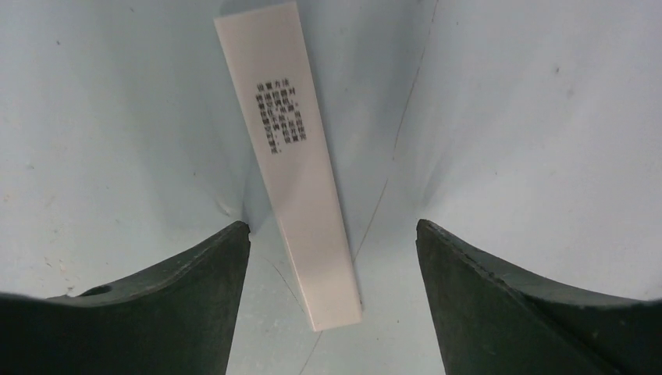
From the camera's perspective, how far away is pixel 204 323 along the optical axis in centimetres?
9.4

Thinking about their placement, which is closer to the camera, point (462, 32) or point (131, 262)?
point (462, 32)

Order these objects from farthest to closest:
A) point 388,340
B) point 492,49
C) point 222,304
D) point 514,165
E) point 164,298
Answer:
1. point 388,340
2. point 514,165
3. point 492,49
4. point 222,304
5. point 164,298

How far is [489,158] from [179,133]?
0.431 feet

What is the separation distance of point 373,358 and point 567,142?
0.153m

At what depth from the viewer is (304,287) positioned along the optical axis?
6.65 inches

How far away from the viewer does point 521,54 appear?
5.15 inches

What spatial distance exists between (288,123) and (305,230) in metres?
0.051

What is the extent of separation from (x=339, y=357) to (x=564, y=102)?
171 mm

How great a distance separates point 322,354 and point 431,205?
107 mm

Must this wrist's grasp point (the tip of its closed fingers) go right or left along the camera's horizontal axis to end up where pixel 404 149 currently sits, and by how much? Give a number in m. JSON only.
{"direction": "right", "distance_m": 0.031}

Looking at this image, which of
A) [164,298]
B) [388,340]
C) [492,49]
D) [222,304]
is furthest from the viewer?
[388,340]

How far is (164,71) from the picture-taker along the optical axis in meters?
0.122

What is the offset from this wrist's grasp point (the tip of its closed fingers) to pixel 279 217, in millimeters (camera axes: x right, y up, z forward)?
(-24, 4, 2)

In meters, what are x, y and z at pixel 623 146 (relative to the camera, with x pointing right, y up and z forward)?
(0.132, 0.019, 0.152)

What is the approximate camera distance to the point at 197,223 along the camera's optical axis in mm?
149

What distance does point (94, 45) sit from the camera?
117 mm

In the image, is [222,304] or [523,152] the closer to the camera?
[222,304]

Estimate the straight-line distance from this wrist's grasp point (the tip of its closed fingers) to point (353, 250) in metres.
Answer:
0.021

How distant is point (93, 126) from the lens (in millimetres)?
128

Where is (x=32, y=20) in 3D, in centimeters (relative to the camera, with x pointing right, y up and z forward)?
(-10.1, 5.7, 11.2)

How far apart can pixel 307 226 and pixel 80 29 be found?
0.367 feet

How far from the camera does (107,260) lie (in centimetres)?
15.3

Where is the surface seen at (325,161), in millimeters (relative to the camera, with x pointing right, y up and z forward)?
(-3, 12, 142)

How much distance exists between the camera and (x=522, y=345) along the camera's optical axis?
6.5 centimetres

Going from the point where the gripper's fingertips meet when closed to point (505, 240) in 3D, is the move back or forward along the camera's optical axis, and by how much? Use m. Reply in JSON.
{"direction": "forward", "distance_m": 0.018}
